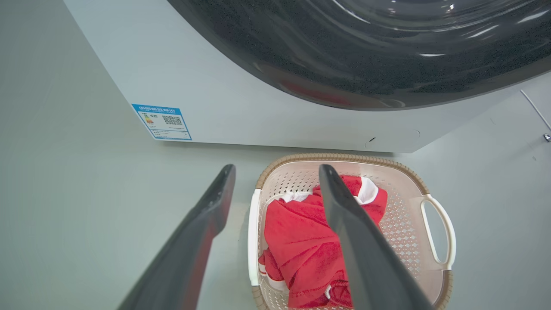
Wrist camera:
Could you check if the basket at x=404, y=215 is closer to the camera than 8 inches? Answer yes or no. No
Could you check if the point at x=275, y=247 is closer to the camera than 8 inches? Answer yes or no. No
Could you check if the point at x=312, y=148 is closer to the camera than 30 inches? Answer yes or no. Yes
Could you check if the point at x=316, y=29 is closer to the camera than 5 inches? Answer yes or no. No
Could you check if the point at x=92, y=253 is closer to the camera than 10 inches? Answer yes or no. No
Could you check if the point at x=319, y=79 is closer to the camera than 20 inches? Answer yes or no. Yes
